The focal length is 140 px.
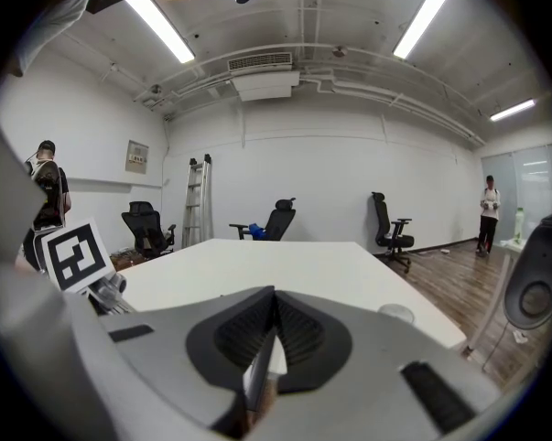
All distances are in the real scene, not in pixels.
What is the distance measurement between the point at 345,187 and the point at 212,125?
285.7 centimetres

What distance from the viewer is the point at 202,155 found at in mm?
2424

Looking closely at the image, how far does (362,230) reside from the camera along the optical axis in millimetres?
2241

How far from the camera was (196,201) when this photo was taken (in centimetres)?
240.5

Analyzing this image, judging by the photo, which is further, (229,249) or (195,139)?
(195,139)

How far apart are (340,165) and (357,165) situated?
12.46 inches

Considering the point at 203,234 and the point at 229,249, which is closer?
the point at 229,249

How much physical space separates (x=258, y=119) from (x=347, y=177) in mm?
1976

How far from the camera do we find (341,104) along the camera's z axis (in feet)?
6.811

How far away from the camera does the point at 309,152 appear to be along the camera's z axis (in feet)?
7.339

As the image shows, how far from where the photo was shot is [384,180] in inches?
83.48

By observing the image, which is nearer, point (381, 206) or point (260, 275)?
point (260, 275)

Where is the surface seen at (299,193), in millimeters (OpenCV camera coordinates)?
(407, -461, 2312)

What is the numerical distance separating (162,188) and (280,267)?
135.43 inches

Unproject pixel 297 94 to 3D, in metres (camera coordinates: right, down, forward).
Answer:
(0.428, -2.488, 2.143)

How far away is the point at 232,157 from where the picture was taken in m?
2.380

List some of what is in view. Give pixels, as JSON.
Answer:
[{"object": "vent", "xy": [264, 61]}]

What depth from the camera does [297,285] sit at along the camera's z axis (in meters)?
0.314
